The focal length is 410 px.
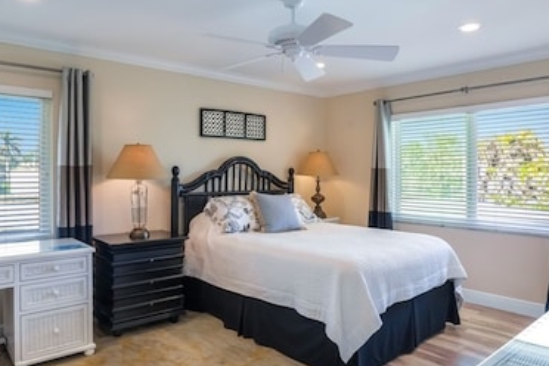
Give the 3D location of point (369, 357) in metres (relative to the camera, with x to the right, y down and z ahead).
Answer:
(0.65, 1.20, 2.88)

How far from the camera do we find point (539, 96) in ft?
13.0

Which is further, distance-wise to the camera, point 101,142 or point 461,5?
point 101,142

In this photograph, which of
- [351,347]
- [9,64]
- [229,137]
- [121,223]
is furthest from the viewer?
[229,137]

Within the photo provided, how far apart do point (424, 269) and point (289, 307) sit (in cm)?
110

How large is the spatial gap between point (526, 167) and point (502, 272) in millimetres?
1079

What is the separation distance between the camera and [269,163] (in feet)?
17.4

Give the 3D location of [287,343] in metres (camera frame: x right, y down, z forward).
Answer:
(0.09, 1.21, 3.14)

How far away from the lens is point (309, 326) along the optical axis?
9.74ft

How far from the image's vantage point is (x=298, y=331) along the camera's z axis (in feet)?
9.97

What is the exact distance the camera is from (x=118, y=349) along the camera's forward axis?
3.21 meters

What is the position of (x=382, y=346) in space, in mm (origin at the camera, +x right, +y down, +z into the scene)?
(773, 1167, 3003)

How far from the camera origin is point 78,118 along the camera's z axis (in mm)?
3583

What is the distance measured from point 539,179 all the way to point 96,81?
4.33 m

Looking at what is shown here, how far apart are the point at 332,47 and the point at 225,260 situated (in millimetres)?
2013

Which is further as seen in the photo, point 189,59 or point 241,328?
point 189,59

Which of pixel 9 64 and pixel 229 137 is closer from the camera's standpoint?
pixel 9 64

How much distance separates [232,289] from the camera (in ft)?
11.7

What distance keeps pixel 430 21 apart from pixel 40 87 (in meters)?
3.30

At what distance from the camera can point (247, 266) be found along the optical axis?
3.43m

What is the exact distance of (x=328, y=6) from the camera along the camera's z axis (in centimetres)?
286

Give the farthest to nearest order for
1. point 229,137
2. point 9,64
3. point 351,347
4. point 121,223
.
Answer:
1. point 229,137
2. point 121,223
3. point 9,64
4. point 351,347

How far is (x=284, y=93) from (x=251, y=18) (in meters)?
2.39
